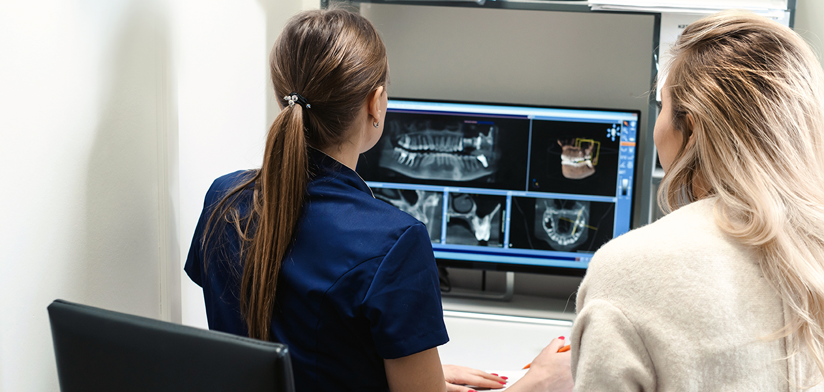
Operator: Give the depth of the monitor stand relative to the camera.
Robot: Roughly 153.1cm
Operator: Give the depth of point (721, 325) relative to the camera.
Robot: Roughly 79.5cm
Operator: Give the depth of the computer monitor relative to the camera.
Robot: Roughly 143.8cm
Operator: Give the depth of point (68, 52) relative to the camera.
Robot: Roughly 91.5cm
Operator: Give the depth of point (720, 325) relative to the camera.
Robot: Roughly 79.5cm
